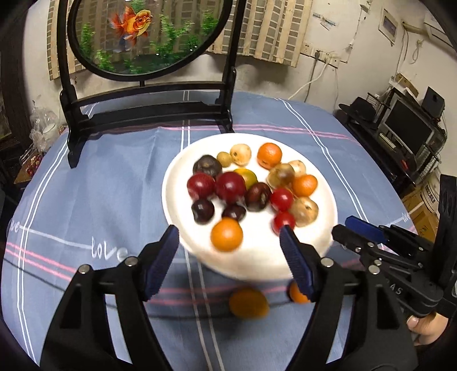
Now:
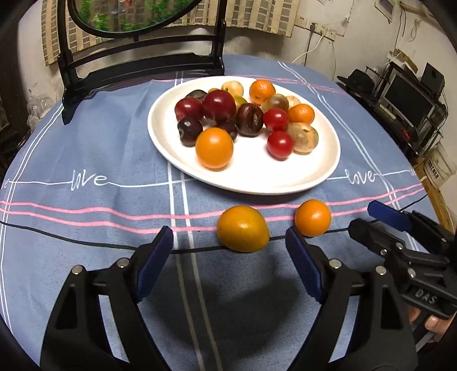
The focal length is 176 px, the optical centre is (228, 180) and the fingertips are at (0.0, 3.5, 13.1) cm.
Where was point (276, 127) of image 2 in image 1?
[281, 208]
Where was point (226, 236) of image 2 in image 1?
[237, 311]
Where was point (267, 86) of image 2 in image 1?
[275, 151]
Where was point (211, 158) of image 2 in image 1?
[224, 247]
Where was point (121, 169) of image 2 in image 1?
[139, 244]
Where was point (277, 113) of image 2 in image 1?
[283, 194]
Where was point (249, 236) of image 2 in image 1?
[254, 310]
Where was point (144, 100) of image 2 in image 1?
[153, 157]
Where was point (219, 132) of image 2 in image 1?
[231, 224]
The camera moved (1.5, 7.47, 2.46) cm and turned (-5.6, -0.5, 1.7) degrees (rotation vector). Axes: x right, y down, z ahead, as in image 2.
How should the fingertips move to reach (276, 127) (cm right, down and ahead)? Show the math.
In image 1: (281, 208)
Lens distortion: too large to triangulate
Estimated depth ≈ 19.5 cm
Right of the camera ≈ 5.6 cm
Down from the camera ≈ -6.3 cm
From the fingertips = (right, down, depth) - fingertips = (5.6, -6.3, 19.5) - (0.0, 3.5, 13.1) = (5.6, -9.8, 6.4) cm
If I closed now, would that point be between the fingertips? no
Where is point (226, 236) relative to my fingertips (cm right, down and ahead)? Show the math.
In image 1: (237, 311)
Lens distortion: too large to triangulate
Estimated depth ≈ 12.4 cm
Right of the camera ≈ -0.1 cm
Down from the camera ≈ 4.1 cm
From the fingertips = (right, down, depth) - fingertips = (-0.1, 4.1, 12.4) - (0.0, 3.5, 13.1) = (-0.1, 0.6, -0.7) cm
If I closed now, would that point be between the fingertips? yes
